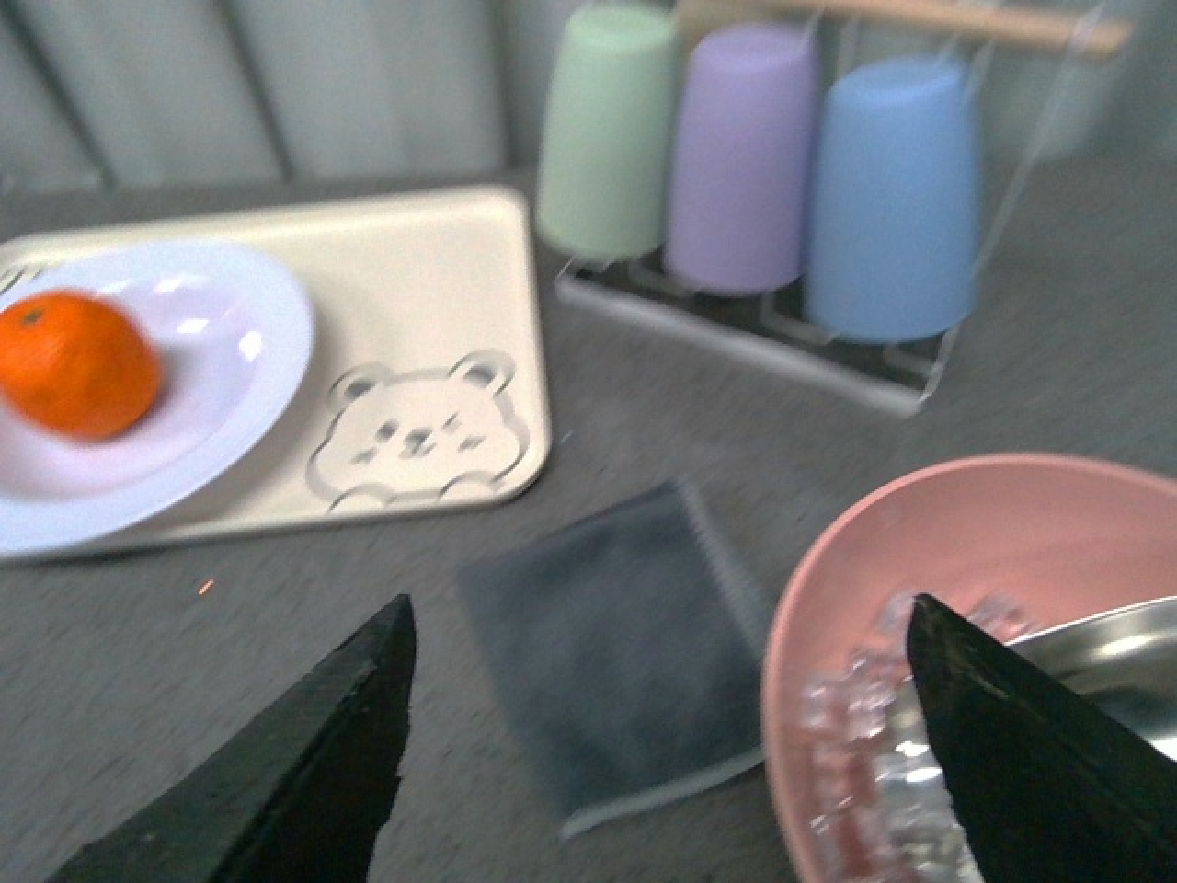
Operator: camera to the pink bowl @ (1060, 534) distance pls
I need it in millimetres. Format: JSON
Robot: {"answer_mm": 273}
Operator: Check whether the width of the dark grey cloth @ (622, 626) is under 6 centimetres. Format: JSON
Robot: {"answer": false}
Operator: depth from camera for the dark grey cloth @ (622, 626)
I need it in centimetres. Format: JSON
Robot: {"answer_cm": 32.3}
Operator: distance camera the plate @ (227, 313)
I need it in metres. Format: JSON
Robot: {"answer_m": 0.466}
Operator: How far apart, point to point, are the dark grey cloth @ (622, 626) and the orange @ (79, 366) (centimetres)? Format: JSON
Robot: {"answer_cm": 30.1}
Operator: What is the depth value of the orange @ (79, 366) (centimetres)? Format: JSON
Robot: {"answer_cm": 36.8}
